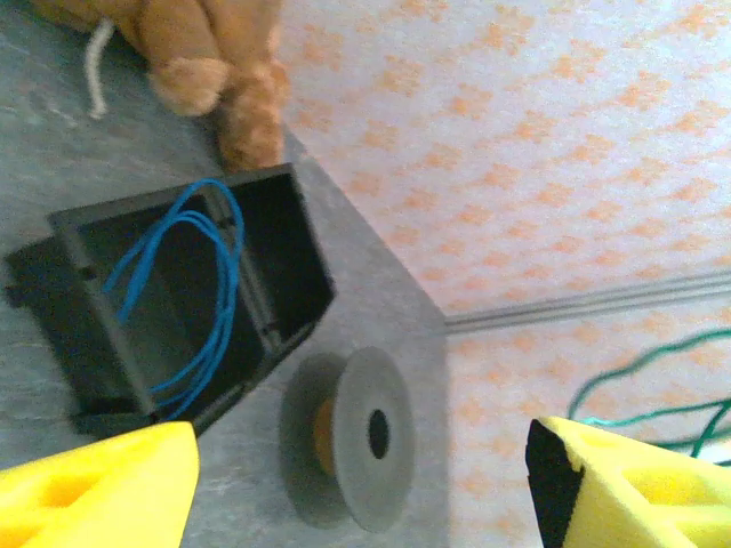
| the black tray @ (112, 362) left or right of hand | left |
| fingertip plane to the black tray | 14.0 cm |
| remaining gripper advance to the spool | 27.6 cm |
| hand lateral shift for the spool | left 1.9 cm |
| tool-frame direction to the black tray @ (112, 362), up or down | down |
